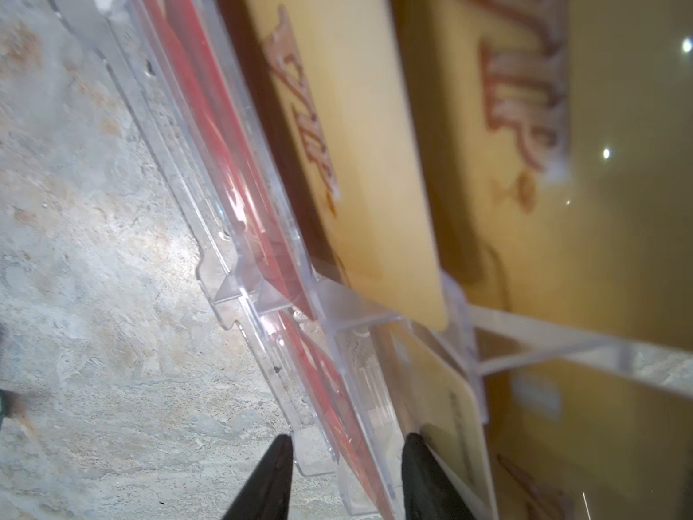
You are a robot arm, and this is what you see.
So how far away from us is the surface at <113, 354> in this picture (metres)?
0.157 metres
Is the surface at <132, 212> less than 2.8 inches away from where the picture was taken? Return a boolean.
false
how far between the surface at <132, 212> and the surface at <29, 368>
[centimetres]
11.3 centimetres
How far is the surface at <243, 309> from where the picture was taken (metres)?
0.149 metres
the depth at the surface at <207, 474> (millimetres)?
188 millimetres
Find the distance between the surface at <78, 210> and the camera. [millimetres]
133 millimetres
